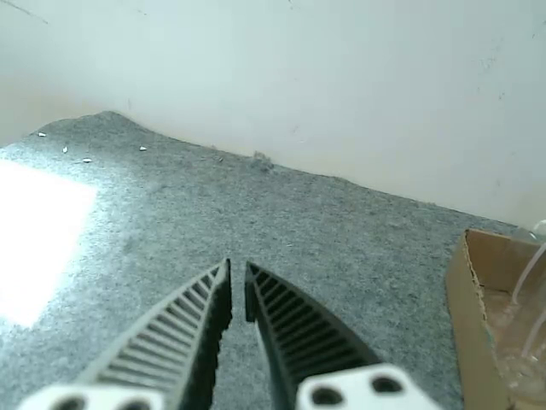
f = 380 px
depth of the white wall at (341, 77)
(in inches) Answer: 17.3 in
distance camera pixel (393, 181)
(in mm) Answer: 486 mm
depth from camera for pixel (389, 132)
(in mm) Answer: 452 mm
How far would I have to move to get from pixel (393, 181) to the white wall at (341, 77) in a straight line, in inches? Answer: 5.7 in
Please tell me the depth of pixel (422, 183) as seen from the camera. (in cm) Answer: 47.2 cm
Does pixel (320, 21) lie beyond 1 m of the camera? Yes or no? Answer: no
